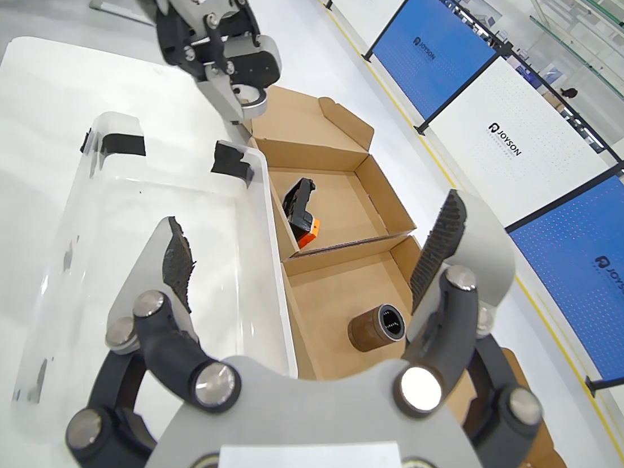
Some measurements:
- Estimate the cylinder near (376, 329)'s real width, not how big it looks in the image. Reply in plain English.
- To grasp the cylinder near (376, 329), the gripper must open about 50 mm.
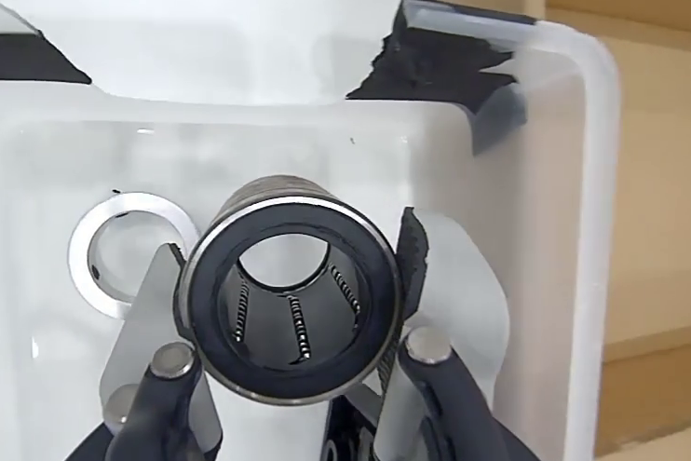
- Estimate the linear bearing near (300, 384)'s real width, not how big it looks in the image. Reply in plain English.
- To grasp the linear bearing near (300, 384), the gripper must open about 52 mm.
